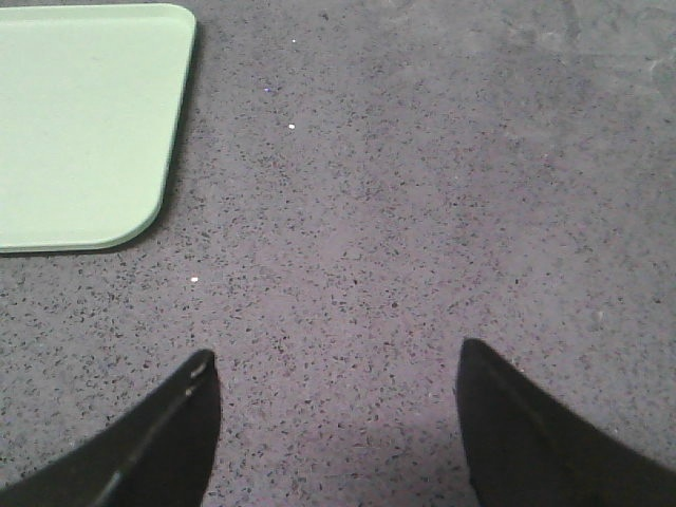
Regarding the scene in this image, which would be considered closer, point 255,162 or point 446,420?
point 446,420

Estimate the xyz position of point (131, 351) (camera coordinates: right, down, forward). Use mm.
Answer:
(-108, 58, 278)

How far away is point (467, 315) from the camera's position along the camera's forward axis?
0.949 feet

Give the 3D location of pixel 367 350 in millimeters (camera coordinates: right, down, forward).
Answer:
(17, 58, 277)

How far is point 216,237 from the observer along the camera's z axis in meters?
0.32

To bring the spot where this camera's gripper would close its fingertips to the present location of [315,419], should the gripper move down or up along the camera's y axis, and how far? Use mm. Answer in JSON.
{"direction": "down", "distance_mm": 56}

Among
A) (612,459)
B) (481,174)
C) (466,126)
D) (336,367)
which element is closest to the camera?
(612,459)

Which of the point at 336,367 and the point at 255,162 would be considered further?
the point at 255,162

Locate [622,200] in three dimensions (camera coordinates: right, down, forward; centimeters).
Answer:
(18.6, -2.7, 33.9)

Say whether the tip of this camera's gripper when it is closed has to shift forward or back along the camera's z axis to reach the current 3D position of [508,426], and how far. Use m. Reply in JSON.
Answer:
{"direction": "back", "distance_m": 0.030}

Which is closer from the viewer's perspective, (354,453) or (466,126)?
(354,453)

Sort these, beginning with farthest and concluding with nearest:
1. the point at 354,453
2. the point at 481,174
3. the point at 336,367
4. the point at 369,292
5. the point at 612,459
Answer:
1. the point at 481,174
2. the point at 369,292
3. the point at 336,367
4. the point at 354,453
5. the point at 612,459

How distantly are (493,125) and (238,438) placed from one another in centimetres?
27.7

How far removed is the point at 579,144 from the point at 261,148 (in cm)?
22.5

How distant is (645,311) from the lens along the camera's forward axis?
0.29 metres

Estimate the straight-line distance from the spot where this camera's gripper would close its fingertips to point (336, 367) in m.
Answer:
0.16

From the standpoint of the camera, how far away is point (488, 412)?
95 mm

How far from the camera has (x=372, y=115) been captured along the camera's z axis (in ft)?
1.29

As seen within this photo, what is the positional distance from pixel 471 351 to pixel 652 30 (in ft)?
1.55

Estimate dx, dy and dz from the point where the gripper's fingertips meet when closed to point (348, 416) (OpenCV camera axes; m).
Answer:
(0.003, 0.054, 0.140)

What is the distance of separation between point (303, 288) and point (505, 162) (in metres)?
0.17

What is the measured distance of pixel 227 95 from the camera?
40.8 centimetres

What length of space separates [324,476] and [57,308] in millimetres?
175

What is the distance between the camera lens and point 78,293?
0.30 m

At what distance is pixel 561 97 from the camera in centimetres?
40.2

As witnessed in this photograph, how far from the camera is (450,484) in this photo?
23.8cm

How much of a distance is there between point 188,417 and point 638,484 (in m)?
0.07
